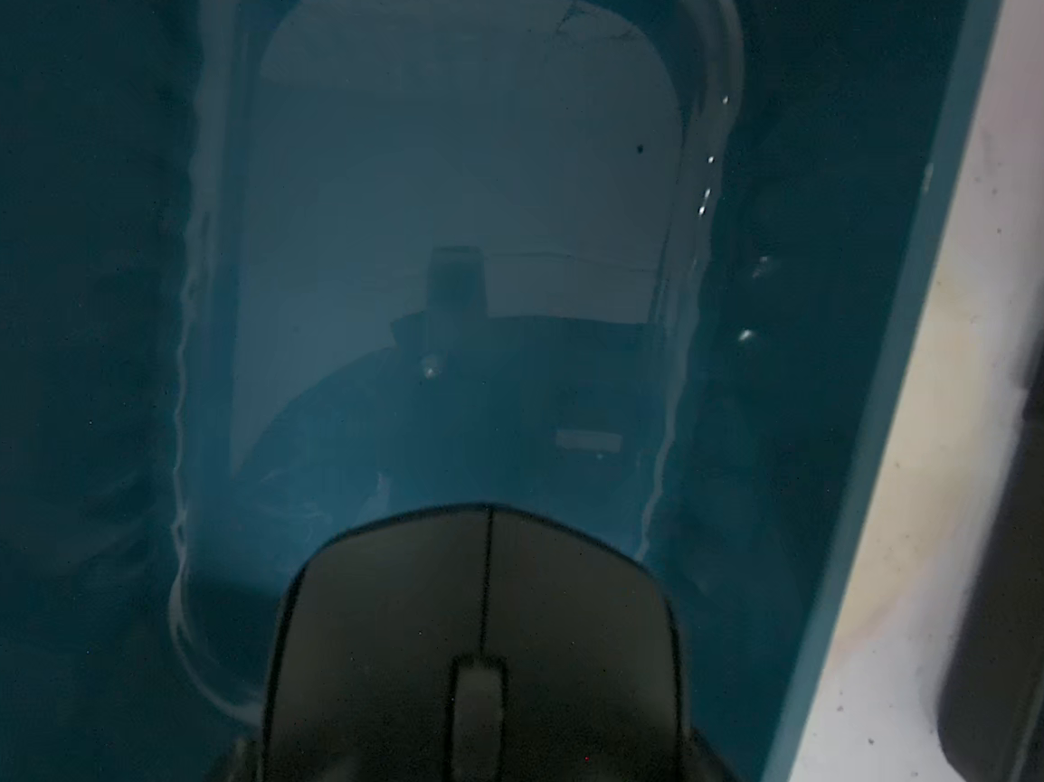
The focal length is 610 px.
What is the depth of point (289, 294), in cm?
16.5
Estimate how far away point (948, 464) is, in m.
0.177
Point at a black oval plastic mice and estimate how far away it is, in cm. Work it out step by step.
Pixel: (477, 714)
Edge pixels: (263, 739), (681, 739)
Size in pixels = 681 - 263 = 418 px
Actual size ~ 5.4 cm
Distance from the camera = focal length * actual size / size in pixels = 610 * 5.4 / 418 = 7.9 cm
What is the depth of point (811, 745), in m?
0.195
